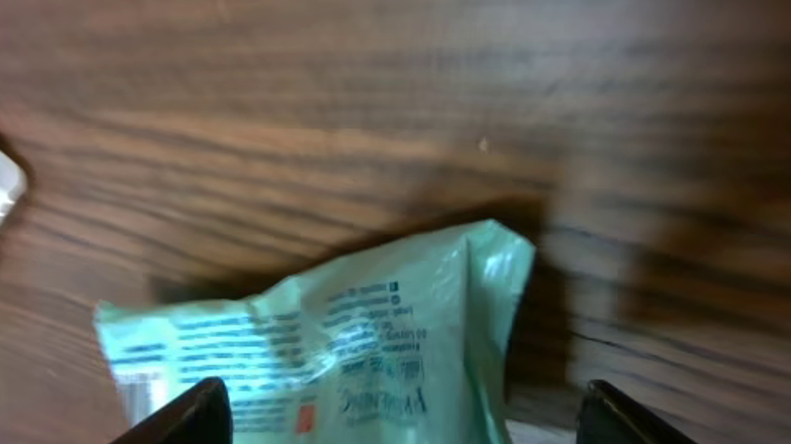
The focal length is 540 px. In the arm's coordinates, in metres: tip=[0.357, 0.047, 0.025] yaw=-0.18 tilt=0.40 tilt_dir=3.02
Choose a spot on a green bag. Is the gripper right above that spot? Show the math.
Green bag: at (357, 355)
Spot straight below the gripper: (412, 386)
Error right in the image ≈ -0.014 m
Error up in the image ≈ -0.001 m
Image right, in the arm's axes = (cos(yaw), sin(yaw)) = (cos(-0.18), sin(-0.18)) = (0.984, -0.179)
Image up, in the arm's axes = (-sin(yaw), cos(yaw)) = (0.179, 0.984)
Move = error right × image right + error up × image up = -0.014 × (0.984, -0.179) + (-0.001) × (0.179, 0.984) = (-0.014, 0.002) m
Goal = tip + move = (0.357, 0.047) + (-0.014, 0.002) = (0.343, 0.049) m
Length of the move = √((-0.014)² + 0.002²) = 0.014 m
Lined up (within 0.02 m)? 0.014 < 0.02, so yes
